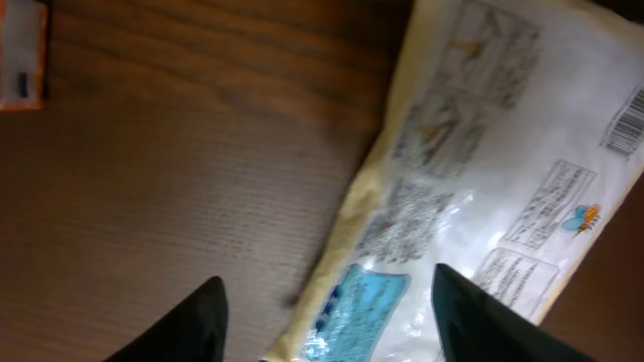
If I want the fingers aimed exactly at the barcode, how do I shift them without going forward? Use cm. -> 12.2cm to the right, 3.5cm up
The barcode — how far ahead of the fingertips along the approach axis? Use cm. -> 5.4cm
